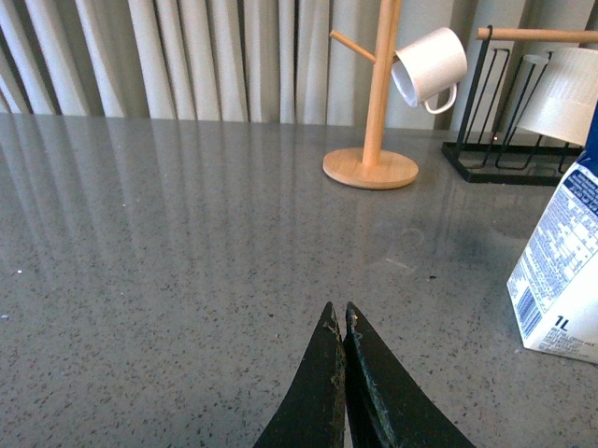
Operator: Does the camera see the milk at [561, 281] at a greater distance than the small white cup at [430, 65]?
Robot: No
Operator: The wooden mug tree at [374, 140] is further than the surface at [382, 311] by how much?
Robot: 0.208 m
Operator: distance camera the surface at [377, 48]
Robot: 0.426 m
